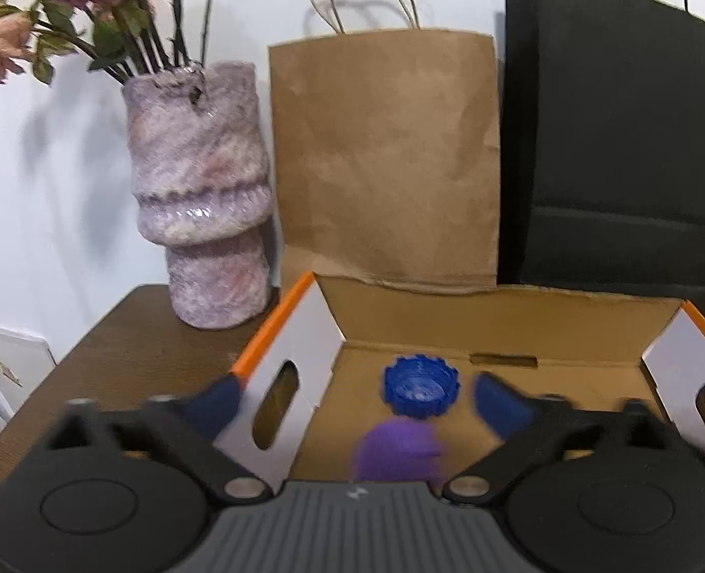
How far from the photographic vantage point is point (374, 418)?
25.7 cm

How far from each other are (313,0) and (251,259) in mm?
270

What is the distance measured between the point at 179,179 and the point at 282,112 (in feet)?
0.387

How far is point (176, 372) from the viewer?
30.4cm

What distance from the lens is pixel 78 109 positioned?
37.6cm

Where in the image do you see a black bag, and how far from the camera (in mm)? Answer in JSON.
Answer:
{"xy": [627, 154], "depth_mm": 238}

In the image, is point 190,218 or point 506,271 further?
point 506,271

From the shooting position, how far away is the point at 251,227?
0.323 m

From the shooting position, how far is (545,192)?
0.263 metres

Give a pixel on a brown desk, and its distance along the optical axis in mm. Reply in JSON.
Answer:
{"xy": [119, 329], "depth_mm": 360}

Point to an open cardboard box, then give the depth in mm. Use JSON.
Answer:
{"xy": [504, 321], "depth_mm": 288}

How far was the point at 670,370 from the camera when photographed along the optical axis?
229mm

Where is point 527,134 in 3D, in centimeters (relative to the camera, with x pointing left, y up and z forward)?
(-13.8, 12.0, 26.3)

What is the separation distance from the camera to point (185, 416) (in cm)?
9.8

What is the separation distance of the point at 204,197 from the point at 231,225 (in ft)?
0.109

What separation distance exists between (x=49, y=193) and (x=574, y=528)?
25.99 inches

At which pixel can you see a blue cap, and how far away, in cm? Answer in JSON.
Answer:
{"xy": [421, 384], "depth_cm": 25.7}

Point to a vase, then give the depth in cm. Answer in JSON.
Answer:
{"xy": [199, 196], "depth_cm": 28.8}

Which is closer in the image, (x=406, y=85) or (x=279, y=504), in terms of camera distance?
(x=279, y=504)

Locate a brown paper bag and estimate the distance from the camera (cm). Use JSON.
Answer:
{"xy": [386, 154], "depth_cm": 31.1}

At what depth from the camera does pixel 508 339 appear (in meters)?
0.295

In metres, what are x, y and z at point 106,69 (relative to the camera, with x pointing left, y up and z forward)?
(0.216, 0.188, 0.243)

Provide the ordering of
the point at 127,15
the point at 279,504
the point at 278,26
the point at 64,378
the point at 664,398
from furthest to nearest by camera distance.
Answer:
1. the point at 278,26
2. the point at 64,378
3. the point at 664,398
4. the point at 127,15
5. the point at 279,504
